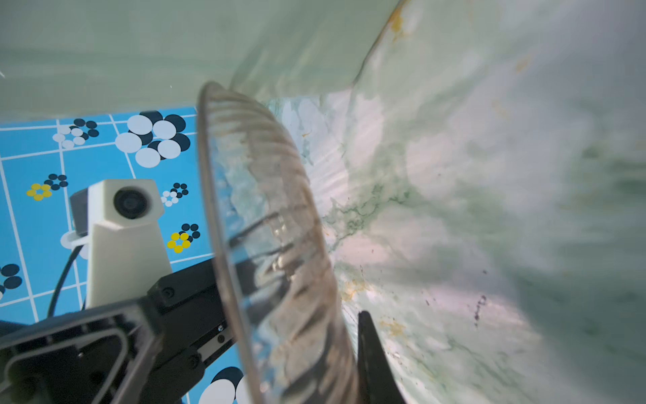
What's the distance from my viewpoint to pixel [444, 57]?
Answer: 8.1 cm
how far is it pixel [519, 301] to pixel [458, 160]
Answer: 5.1 cm
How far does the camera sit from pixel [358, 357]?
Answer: 7.6 cm
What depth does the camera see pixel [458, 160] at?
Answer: 8.5 cm
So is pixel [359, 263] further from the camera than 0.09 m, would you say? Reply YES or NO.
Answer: YES
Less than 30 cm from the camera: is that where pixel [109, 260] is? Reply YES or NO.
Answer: YES
